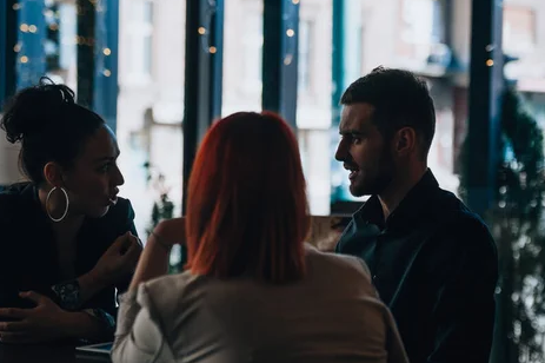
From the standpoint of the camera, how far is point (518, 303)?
13.2 feet

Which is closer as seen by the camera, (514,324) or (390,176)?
(390,176)

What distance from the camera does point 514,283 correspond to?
4.05 m

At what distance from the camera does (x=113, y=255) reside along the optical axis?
2363mm

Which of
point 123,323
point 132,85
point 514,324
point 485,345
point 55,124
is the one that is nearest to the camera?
point 123,323

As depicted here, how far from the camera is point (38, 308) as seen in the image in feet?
7.33

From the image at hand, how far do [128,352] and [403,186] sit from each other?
2.92ft

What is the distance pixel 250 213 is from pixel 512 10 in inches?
115

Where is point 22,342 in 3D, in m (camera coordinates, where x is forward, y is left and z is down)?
(2.24, 0.58, 0.37)

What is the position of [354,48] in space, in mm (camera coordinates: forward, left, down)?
(4430, -372, -598)

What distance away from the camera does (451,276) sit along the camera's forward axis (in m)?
2.09

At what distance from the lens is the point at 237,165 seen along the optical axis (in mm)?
1558

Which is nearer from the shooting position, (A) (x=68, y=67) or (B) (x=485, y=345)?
(B) (x=485, y=345)

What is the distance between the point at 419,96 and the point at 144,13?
2.82 m

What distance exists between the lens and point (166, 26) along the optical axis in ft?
15.7

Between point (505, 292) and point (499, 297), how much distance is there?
3cm

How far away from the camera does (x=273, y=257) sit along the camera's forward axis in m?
1.54

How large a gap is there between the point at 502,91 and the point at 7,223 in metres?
2.43

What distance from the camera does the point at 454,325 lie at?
80.4 inches

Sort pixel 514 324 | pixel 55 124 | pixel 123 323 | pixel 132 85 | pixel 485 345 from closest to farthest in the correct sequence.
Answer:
pixel 123 323
pixel 485 345
pixel 55 124
pixel 514 324
pixel 132 85

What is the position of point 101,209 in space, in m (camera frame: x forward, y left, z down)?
(2.45, 0.43, 0.07)

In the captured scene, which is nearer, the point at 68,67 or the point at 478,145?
the point at 478,145

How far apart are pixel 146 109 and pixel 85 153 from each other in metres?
2.44
